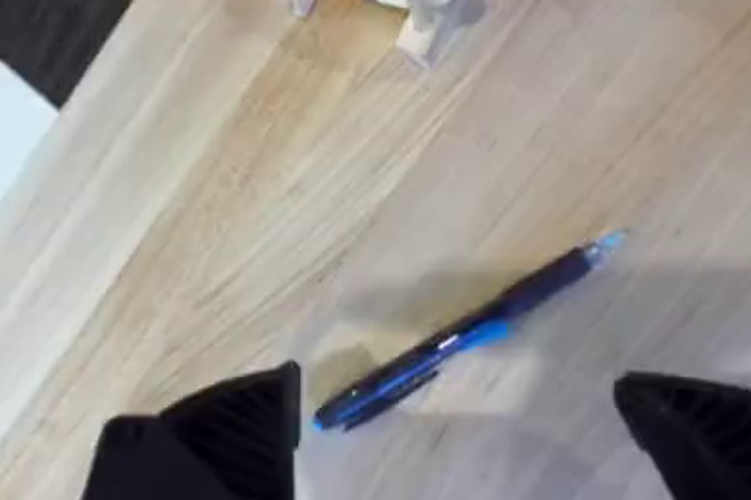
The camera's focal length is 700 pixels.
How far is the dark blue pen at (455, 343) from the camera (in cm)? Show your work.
Actual span ≈ 14.4 cm
Endpoints: (320, 428), (622, 240)
Span in pixels = √((622 - 320)² + (428 - 240)²) = 356 px
Depth = focal length × actual span / span in pixels = 700 × 14.4 / 356 = 28.3 cm
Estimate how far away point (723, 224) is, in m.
0.27
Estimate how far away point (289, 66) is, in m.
0.33
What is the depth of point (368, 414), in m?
0.30
